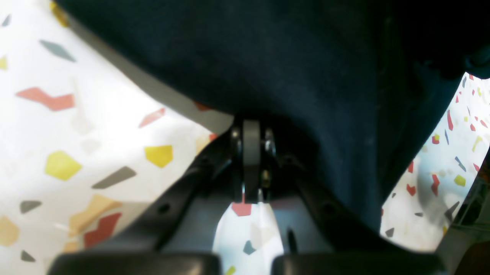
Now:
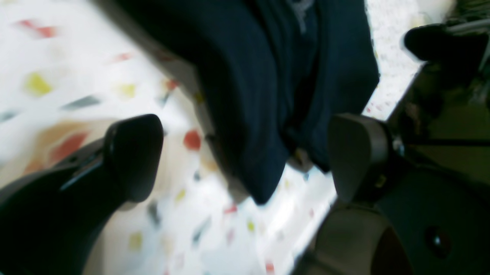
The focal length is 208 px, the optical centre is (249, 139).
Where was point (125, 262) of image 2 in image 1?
out of view
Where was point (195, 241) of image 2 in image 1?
out of view
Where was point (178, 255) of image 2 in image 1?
out of view
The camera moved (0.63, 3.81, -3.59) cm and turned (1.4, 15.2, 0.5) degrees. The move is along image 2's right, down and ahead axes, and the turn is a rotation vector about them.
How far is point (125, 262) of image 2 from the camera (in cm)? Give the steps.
Match in image 1: out of view, so can't triangulate
Depth by eye ≈ 11.4 cm
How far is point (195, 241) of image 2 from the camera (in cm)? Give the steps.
Match in image 1: out of view, so can't triangulate
Depth by eye ≈ 13.9 cm
